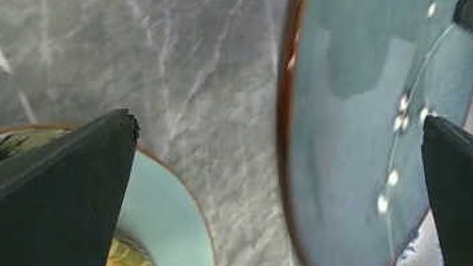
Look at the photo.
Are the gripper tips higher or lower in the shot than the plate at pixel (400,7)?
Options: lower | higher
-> lower
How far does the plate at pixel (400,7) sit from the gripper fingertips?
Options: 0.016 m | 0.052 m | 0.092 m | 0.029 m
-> 0.092 m
